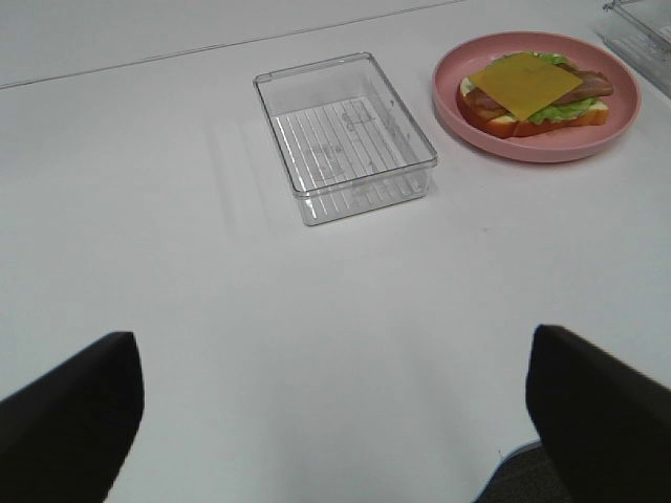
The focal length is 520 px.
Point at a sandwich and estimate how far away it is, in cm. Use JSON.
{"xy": [529, 93], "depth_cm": 53.4}
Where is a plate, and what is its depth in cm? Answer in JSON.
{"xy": [569, 144], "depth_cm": 52.1}
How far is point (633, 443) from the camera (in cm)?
8.4
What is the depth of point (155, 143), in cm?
56.1
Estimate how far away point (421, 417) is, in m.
0.36
